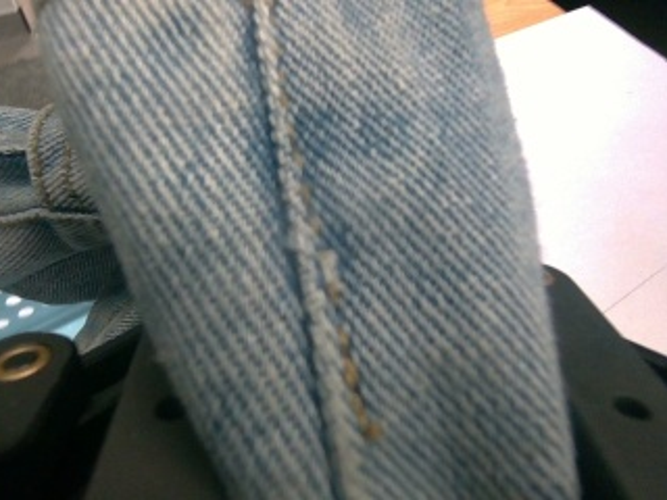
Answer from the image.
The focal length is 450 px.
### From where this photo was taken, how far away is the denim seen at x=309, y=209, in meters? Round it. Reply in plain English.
Looking through the camera, the denim seen at x=309, y=209 is about 0.06m away.

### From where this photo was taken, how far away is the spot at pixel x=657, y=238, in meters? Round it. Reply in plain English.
Looking through the camera, the spot at pixel x=657, y=238 is about 0.41m away.

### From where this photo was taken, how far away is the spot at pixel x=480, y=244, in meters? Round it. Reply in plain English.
Looking through the camera, the spot at pixel x=480, y=244 is about 0.06m away.

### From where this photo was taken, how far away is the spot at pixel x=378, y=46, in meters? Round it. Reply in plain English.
Looking through the camera, the spot at pixel x=378, y=46 is about 0.06m away.

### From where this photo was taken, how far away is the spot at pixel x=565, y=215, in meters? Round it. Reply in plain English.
Looking through the camera, the spot at pixel x=565, y=215 is about 0.41m away.

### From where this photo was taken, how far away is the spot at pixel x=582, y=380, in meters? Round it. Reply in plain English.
Looking through the camera, the spot at pixel x=582, y=380 is about 0.06m away.

